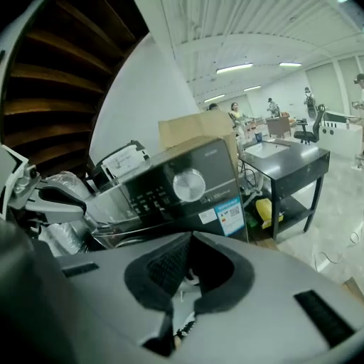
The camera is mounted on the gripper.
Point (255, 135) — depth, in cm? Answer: 96.6 cm
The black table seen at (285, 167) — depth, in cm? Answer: 42.6 cm
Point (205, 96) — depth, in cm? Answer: 420.0 cm
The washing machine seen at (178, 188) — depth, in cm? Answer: 20.6 cm
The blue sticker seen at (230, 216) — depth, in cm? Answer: 24.7 cm
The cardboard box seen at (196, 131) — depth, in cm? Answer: 72.1 cm
